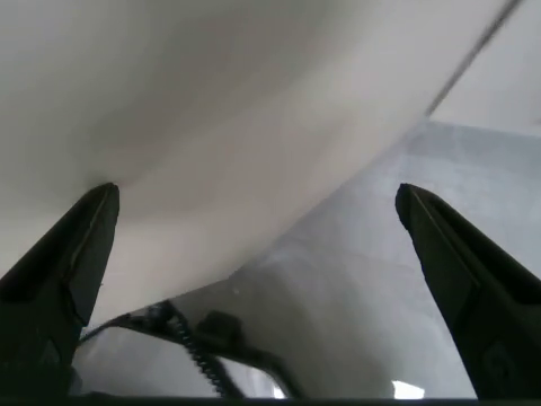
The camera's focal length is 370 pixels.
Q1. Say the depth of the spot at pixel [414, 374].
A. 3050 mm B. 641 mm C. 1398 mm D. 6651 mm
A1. B. 641 mm

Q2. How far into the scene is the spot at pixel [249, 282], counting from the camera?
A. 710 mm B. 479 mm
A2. A. 710 mm

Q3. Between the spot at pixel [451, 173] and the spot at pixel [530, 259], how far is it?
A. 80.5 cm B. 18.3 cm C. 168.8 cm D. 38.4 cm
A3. B. 18.3 cm

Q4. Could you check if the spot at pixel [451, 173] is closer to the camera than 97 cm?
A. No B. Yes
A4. B. Yes

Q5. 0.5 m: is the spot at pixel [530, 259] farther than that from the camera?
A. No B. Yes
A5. B. Yes

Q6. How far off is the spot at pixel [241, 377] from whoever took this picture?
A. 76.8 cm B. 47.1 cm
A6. B. 47.1 cm

